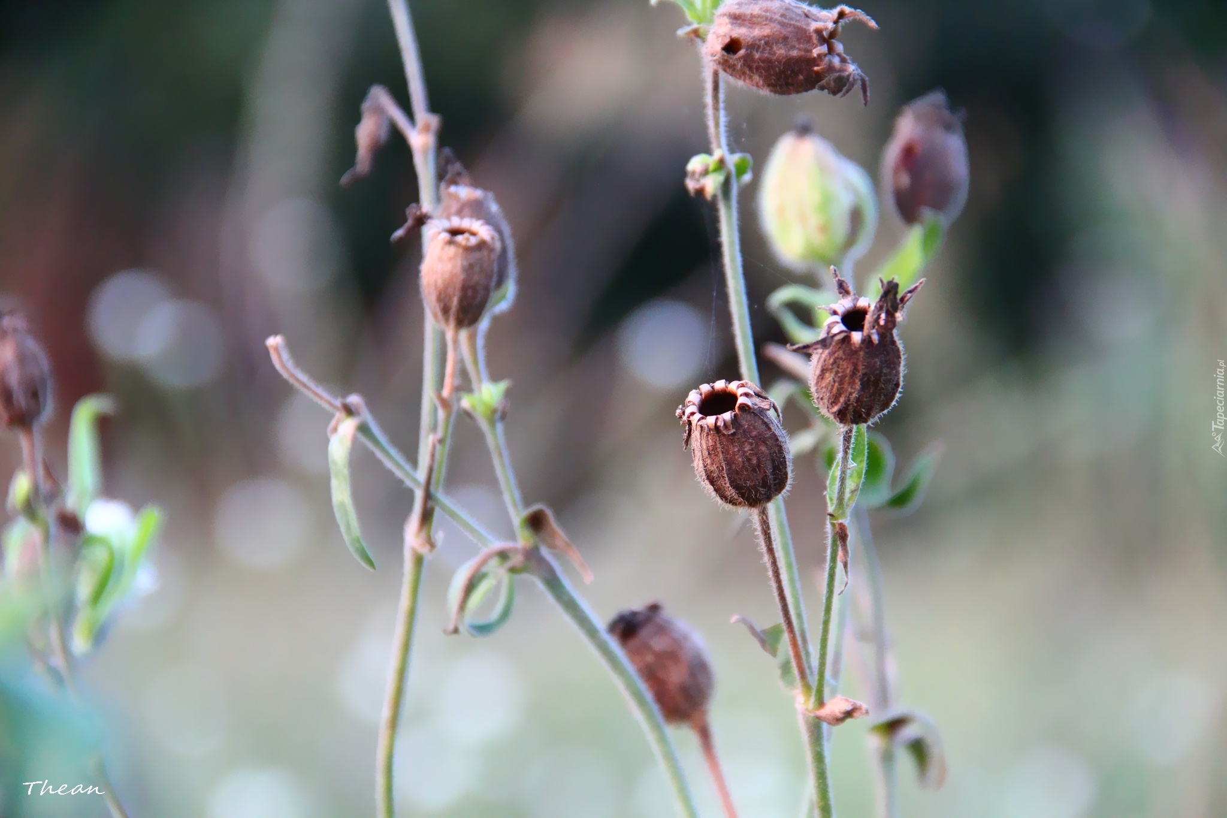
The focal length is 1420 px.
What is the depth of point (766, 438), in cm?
13.2
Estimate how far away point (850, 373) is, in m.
0.131
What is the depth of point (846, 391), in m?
0.132
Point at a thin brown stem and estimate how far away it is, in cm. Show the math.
Pixel: (782, 598)
Edge pixels: (757, 508), (809, 699)
Size in pixels = sqrt((809 - 757)^2 + (699 - 508)^2) = 198 px
True size ≈ 1.9 cm
Distance from the camera = focal length * true size / size in pixels = 1420 * 1.9 / 198 = 13.6 cm
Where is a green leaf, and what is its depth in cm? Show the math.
Pixel: (344, 489)
Edge pixels: (338, 425), (360, 562)
Size in pixels = sqrt((360 - 338)^2 + (562 - 425)^2) = 139 px
True size ≈ 1.4 cm
Distance from the camera = focal length * true size / size in pixels = 1420 * 1.4 / 139 = 14.3 cm
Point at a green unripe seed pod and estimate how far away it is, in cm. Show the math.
Pixel: (815, 202)
Edge pixels: (791, 130), (836, 265)
Size in pixels = sqrt((836 - 791)^2 + (265 - 130)^2) = 142 px
True size ≈ 1.9 cm
Distance from the camera = focal length * true size / size in pixels = 1420 * 1.9 / 142 = 19.0 cm
